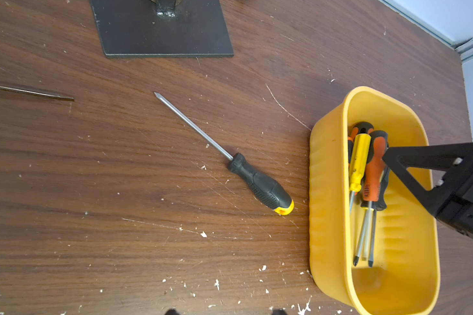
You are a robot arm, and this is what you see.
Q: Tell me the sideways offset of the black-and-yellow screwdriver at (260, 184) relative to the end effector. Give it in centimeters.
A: right: 4.1 centimeters
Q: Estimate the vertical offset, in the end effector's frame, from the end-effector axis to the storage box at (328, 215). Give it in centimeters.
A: down: 4.3 centimeters
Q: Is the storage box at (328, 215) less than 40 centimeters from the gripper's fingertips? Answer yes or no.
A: yes
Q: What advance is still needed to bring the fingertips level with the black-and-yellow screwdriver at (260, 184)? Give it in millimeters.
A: about 151 millimeters
